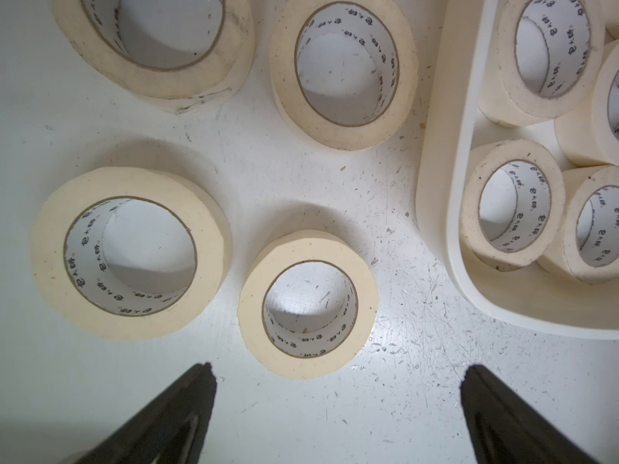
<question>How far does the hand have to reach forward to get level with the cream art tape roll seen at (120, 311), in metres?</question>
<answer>Approximately 0.078 m</answer>
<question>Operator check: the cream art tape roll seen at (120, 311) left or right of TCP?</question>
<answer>Left</answer>
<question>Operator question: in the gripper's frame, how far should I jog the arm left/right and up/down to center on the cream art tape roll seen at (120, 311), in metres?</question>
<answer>Left by 0.156 m; down by 0.043 m</answer>
